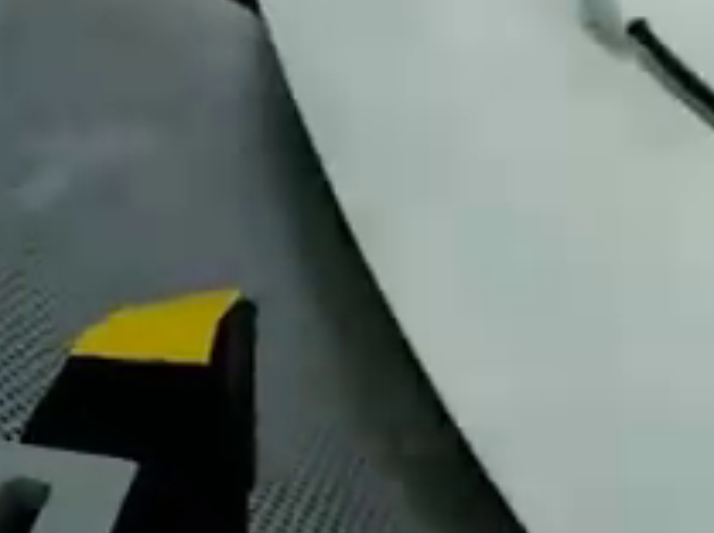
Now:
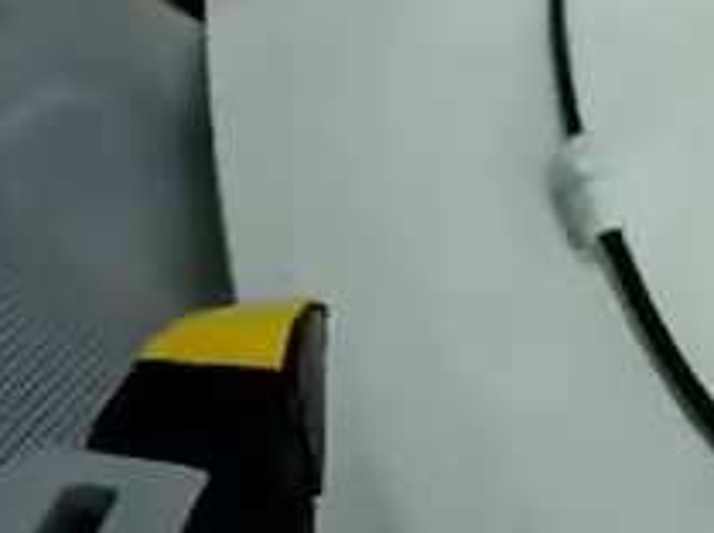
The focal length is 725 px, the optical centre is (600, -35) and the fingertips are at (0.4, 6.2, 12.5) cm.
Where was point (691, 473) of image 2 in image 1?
out of view
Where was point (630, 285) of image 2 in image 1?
[662, 55]
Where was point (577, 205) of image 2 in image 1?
[604, 11]
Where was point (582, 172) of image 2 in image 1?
out of view
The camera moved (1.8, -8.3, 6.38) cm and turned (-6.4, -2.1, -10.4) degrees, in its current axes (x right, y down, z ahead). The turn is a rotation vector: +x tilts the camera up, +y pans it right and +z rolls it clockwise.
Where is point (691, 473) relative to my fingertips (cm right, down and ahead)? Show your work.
Same point in image 1: out of view, so can't triangulate
Estimated depth ≈ 15.5 cm
Right of the camera ≈ 2.4 cm
Down from the camera ≈ 13.3 cm
From the fingertips = (right, down, depth) - fingertips = (2.4, 13.3, 15.5) - (0.4, 6.2, 12.5) = (2.0, 7.1, 3.0) cm
Is that point where the fingertips would close? no
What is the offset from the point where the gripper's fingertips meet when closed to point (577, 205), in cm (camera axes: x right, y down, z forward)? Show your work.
Same point in image 1: (604, 11)
Lens distortion: small
Corrected for the turn = (604, 11) rotated by (6.4, 2.1, 10.4) degrees = (629, -67)
Disparity in y = -67 - 205 = -272 px
Pixels from centre = -67 - (-35) = -32 px
Depth = (focal length × move down - pixels from centre × move ahead) / disparity = (725 × (-8.3) - (-32) × 6.38) / (-272) = (-6017.5 - (-204.16)) / (-272) = -5813.34 / (-272) = 21.4 cm
Right of the camera ≈ -0.7 cm
Down from the camera ≈ 7.4 cm
From the fingertips = (right, down, depth) - fingertips = (-0.7, 7.4, 21.4) - (0.4, 6.2, 12.5) = (-1.1, 1.2, 8.9) cm
Is that point where the fingertips would close? no
